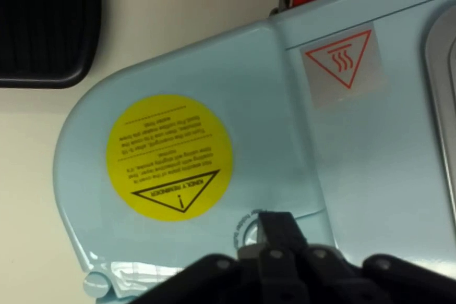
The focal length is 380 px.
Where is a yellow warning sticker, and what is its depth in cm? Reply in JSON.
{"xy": [169, 157], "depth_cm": 19.1}
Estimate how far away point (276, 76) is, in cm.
18.0
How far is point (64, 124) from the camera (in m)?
0.195
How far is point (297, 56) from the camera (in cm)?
18.1
